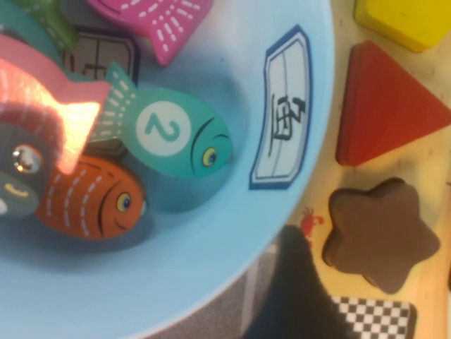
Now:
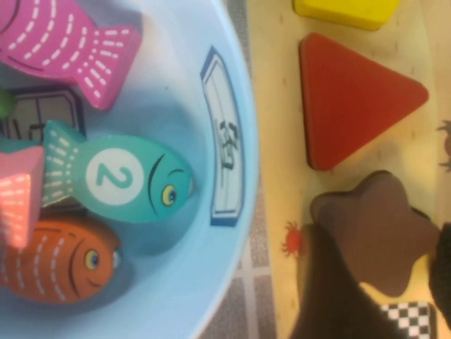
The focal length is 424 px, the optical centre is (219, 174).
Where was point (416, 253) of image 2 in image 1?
[416, 258]
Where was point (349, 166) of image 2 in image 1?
[371, 168]
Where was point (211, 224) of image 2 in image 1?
[251, 188]
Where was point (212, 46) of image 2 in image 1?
[297, 25]
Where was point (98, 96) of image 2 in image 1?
[166, 50]
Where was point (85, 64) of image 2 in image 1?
[161, 17]
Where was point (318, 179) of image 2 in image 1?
[341, 173]
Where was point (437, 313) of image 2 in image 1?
[419, 317]
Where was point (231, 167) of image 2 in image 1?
[287, 138]
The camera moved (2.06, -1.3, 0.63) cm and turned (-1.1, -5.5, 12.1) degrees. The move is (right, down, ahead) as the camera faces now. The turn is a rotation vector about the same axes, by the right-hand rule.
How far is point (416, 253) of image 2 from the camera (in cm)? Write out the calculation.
Same point in image 1: (416, 258)
Lens distortion: small
Without the rotation = (416, 258) rotated by (1.1, 5.5, -12.1) degrees = (480, 204)
Parallax in x = 480 − 416 = 64 px
Pixels from centre = 480 − 219 = 261 px
Depth = (focal length × move right − pixels from centre × move ahead) / parallax = (424 × 2.06 − 261 × 0.63) / 64 = (873.44 − 164.43) / 64 = 709.01 / 64 = 11.1 cm
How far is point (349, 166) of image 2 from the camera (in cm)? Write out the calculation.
Same point in image 1: (371, 168)
Lens distortion: small
Without the rotation = (371, 168) rotated by (1.1, 5.5, -12.1) degrees = (413, 122)
Parallax in x = 413 − 349 = 64 px
Pixels from centre = 413 − 219 = 194 px
Depth = (focal length × move right − pixels from centre × move ahead) / parallax = (424 × 2.06 − 194 × 0.63) / 64 = (873.44 − 122.22) / 64 = 751.22 / 64 = 11.7 cm
